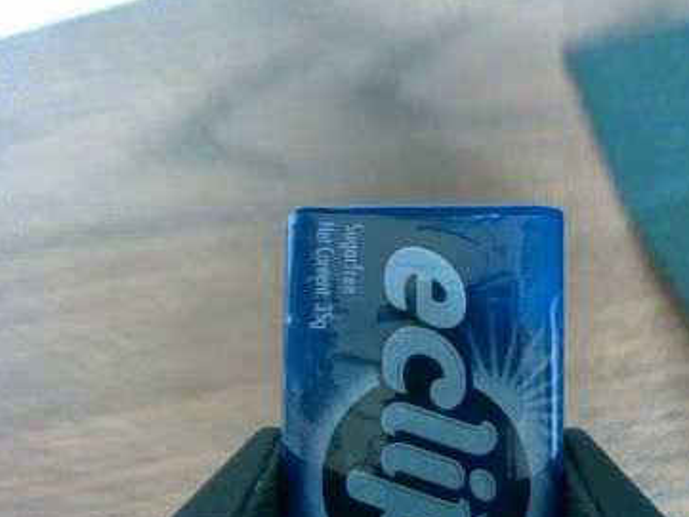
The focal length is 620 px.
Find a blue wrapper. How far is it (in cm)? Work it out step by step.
Position in the image: (420, 483)
Opposite edges: (285, 396), (562, 396)
Size in the image = 562 - 285 = 277 px
Real size ~ 3.5 cm
Depth = focal length * real size / size in the image = 620 * 3.5 / 277 = 7.8 cm
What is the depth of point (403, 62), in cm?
27.1
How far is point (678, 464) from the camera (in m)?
0.201
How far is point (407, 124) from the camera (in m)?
0.259
